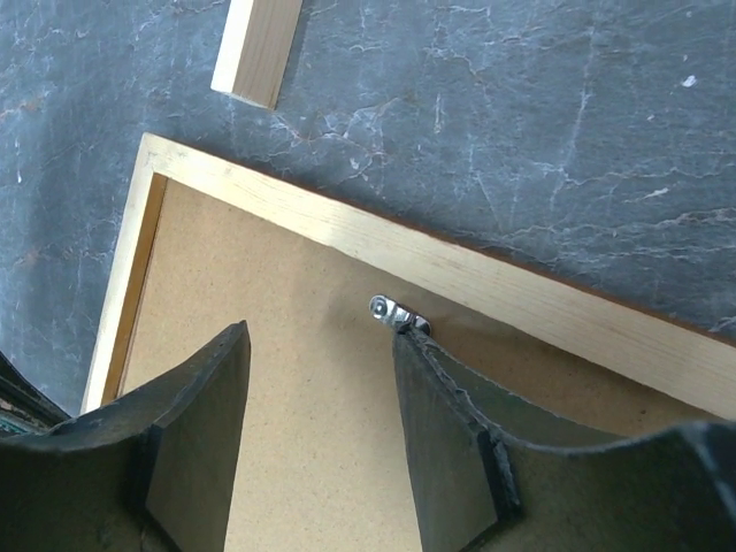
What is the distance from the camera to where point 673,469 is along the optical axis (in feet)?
0.121

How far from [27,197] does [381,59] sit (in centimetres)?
26.6

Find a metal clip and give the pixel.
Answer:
(399,314)

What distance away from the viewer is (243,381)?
13.0 cm

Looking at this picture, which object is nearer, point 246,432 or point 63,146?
point 246,432

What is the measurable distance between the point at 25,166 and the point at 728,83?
0.361m

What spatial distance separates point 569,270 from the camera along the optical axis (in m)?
0.142

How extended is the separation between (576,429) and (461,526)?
23 mm

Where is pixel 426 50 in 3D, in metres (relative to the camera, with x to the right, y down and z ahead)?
(0.019, -0.074, 0.164)

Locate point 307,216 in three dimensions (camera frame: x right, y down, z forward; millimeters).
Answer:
(-20, -19, 162)

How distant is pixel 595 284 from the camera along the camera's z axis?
0.454 feet

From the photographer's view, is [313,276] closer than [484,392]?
No

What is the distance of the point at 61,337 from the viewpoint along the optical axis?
28.3 centimetres

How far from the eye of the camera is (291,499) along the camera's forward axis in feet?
0.591

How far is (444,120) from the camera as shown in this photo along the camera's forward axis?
6.32 inches

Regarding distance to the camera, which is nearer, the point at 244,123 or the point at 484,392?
the point at 484,392

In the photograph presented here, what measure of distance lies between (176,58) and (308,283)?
0.139 metres

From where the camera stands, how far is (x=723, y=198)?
0.125m
